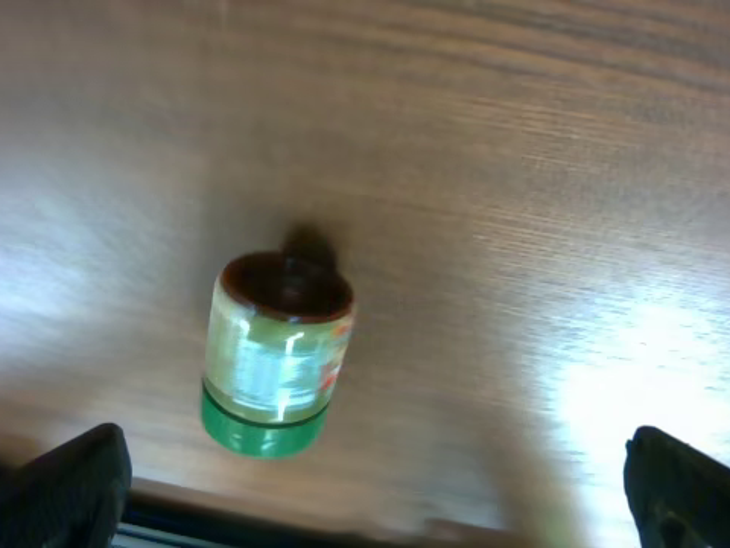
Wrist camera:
* **real length of the green-lidded jar near column 279, row 332:** 95 millimeters
* **the green-lidded jar near column 279, row 332 aperture needed:** 60 millimeters
* **the green lid camera depth:** 225 millimeters
